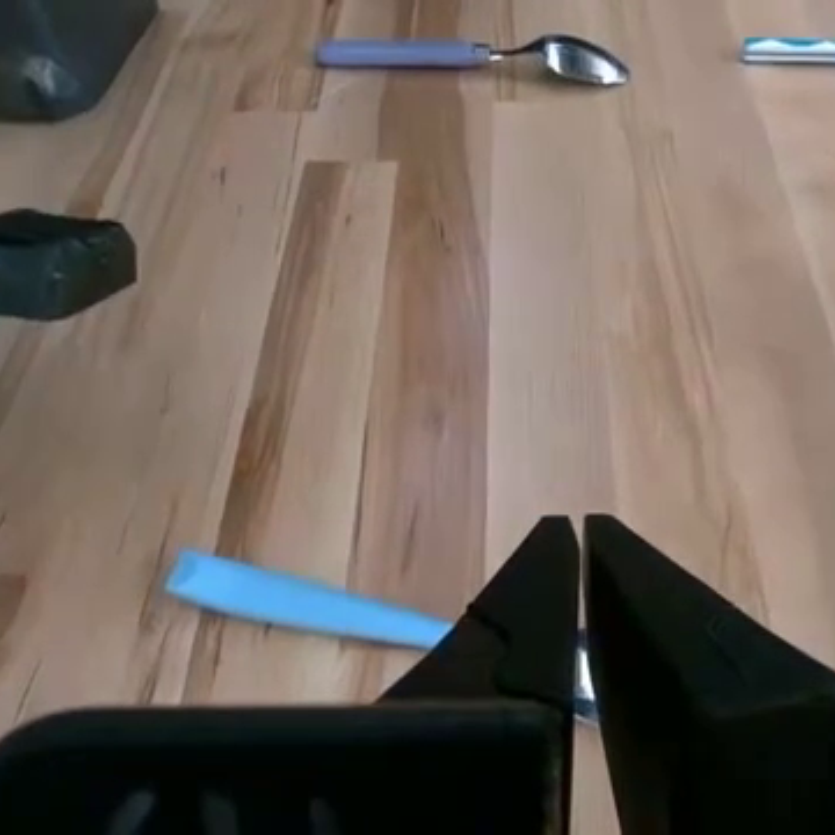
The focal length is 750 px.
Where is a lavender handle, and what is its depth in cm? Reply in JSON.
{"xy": [342, 54], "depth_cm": 39.6}
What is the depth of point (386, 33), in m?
0.415
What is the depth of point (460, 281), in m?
0.312
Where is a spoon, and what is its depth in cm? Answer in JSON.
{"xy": [578, 61], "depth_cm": 38.6}
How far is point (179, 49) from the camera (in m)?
0.407
